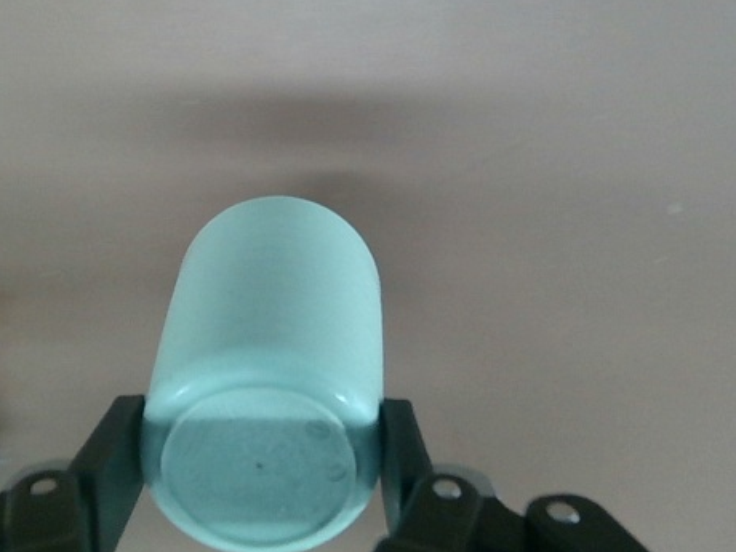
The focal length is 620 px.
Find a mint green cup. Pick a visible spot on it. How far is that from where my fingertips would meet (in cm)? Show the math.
Where the fingertips would meet: at (267, 429), depth ~ 16.4 cm
Mint green cup: at (260, 437), depth ~ 13.6 cm
Forward = object depth - fingertip depth = 13.6 - 16.4 = -2.8 cm
Right of the fingertips ~ 0.0 cm
Down from the fingertips ~ -0.8 cm
Straight-line distance = sqrt(forward**2 + right**2 + down**2) = sqrt((-2.8)**2 + 0.0**2 + (-0.8)**2) = 2.9 cm
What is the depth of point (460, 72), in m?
0.34
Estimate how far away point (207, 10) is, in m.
0.34
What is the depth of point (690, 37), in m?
0.33
